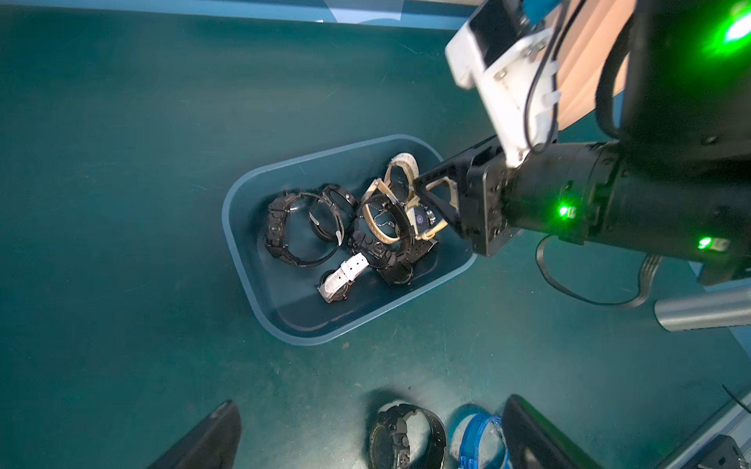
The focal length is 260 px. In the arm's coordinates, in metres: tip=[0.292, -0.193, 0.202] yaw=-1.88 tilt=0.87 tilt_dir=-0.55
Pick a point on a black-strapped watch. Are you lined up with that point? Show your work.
Black-strapped watch: pixel (389, 442)
Going straight down, the gripper lands at: (321, 370)
Offset right in the picture ≈ 0.060 m
Offset up in the picture ≈ -0.052 m
Picture right, in the arm's axes = (cos(yaw), sin(yaw)) = (cos(-1.88), sin(-1.88)) = (-0.304, -0.953)
Picture up, in the arm's axes = (-sin(yaw), cos(yaw)) = (0.953, -0.304)
Move = offset right × picture right + offset up × picture up = 0.060 × (-0.304, -0.953) + (-0.052) × (0.953, -0.304) = (-0.068, -0.041) m
Goal = tip + move = (0.292, -0.193) + (-0.068, -0.041) = (0.224, -0.234) m
Distance to move = √((-0.068)² + (-0.041)²) = 0.079 m
Lined up (within 0.02 m)? 0.079 ≥ 0.02, so no
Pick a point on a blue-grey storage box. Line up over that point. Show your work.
Blue-grey storage box: pixel (290, 310)
Going straight down, the gripper lands at: (321, 370)
Offset right in the picture ≈ -0.034 m
Offset up in the picture ≈ 0.054 m
Picture right, in the arm's axes = (cos(yaw), sin(yaw)) = (cos(-1.88), sin(-1.88)) = (-0.304, -0.953)
Picture up, in the arm's axes = (-sin(yaw), cos(yaw)) = (0.953, -0.304)
Move = offset right × picture right + offset up × picture up = -0.034 × (-0.304, -0.953) + 0.054 × (0.953, -0.304) = (0.062, 0.016) m
Goal = tip + move = (0.292, -0.193) + (0.062, 0.016) = (0.354, -0.177) m
Distance to move = √(0.062² + 0.016²) = 0.064 m
Lined up before moving (within 0.02 m)? 0.064 ≥ 0.02, so no
